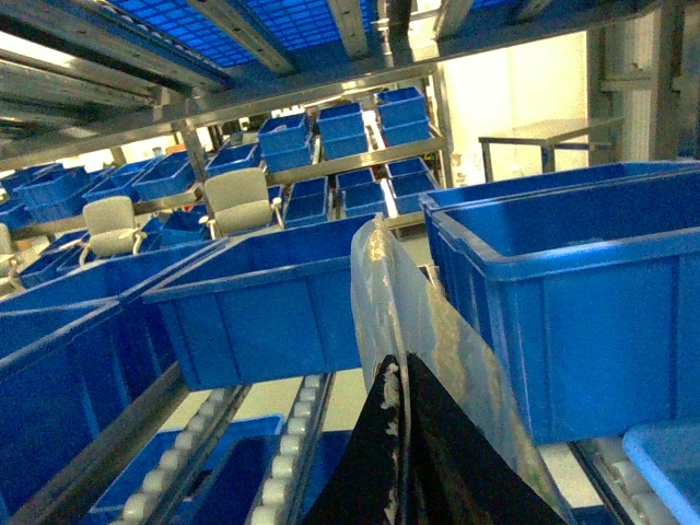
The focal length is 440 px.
**What's nearer the camera in this picture, pixel (506,259) or pixel (322,302)?**
pixel (506,259)

**whats closer to the camera pixel (660,389) or pixel (374,50)**
pixel (660,389)

**Pixel (78,452) vs pixel (660,432), which is nearer the lens?**
pixel (660,432)

**Give me the depth of pixel (613,468). [inches]**
14.3

**Not the pixel distance, the real one: how far is pixel (322,302) from pixel (613,468) in inches?**
15.1

**From pixel (78,452), how far is pixel (506,259) in inches?**
21.3

**Tell me the distance between pixel (660,389) and pixel (660,432). [inches]**
1.3

